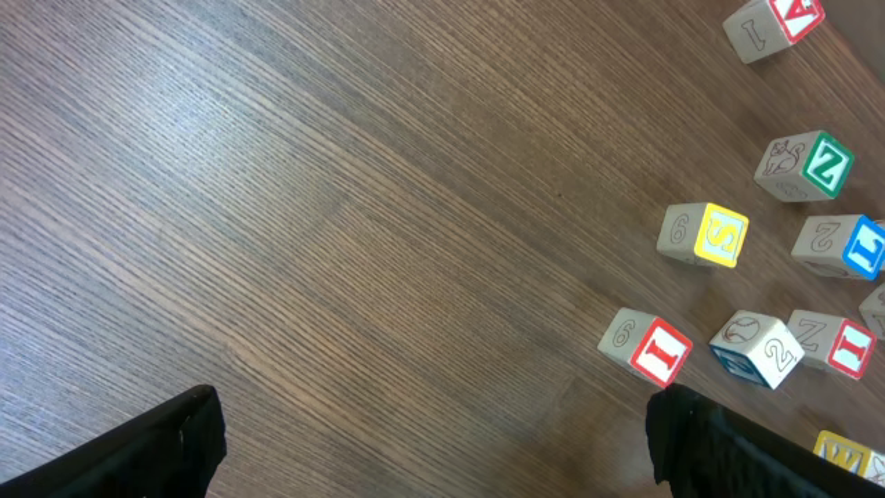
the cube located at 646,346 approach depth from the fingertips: 11.8 centimeters
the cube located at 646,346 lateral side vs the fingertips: right
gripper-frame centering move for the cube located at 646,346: right: 10.7 centimeters and down: 7.7 centimeters
